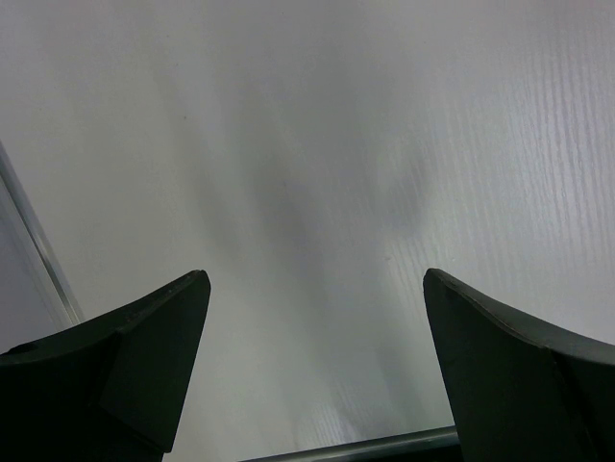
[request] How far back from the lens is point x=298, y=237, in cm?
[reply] 24.8
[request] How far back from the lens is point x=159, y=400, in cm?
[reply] 10.5
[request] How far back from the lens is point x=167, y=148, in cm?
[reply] 24.4
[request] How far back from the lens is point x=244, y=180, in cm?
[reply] 24.3
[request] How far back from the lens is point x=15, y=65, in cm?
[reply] 24.2
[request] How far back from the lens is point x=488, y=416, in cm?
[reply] 9.3
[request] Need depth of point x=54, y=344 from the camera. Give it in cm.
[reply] 7.8
